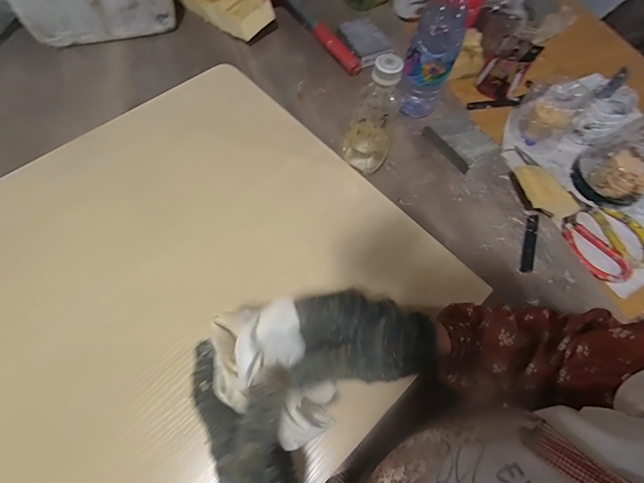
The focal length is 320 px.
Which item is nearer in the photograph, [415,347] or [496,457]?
[496,457]

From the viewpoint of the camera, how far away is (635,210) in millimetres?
483

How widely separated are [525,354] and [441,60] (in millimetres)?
378

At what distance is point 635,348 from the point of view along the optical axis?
0.242 meters

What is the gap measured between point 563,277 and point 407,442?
0.320 meters

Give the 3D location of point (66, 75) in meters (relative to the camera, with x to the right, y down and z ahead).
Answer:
(-0.423, -0.275, 0.537)

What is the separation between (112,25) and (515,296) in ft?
2.487

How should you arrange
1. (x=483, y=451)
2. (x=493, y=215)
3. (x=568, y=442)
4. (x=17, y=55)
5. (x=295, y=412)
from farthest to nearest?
(x=17, y=55), (x=493, y=215), (x=295, y=412), (x=483, y=451), (x=568, y=442)

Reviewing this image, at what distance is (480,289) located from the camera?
405 millimetres

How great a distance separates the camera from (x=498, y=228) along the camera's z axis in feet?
1.495

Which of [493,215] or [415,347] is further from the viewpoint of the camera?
[493,215]

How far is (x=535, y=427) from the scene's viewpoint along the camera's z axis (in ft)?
0.689

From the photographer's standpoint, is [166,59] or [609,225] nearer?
[609,225]

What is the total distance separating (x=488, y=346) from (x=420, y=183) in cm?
27.3

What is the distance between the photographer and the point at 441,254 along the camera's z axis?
421 millimetres

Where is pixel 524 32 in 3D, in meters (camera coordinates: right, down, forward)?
(0.366, -0.376, 0.585)

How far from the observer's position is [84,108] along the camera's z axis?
0.505m

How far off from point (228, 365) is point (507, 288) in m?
0.353

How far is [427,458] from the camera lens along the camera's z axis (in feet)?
0.746

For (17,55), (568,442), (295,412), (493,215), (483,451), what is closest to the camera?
(568,442)

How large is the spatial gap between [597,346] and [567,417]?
0.080 metres

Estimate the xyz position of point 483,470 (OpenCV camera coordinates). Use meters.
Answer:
(0.102, 0.145, 0.205)

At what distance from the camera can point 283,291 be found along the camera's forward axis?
0.602m
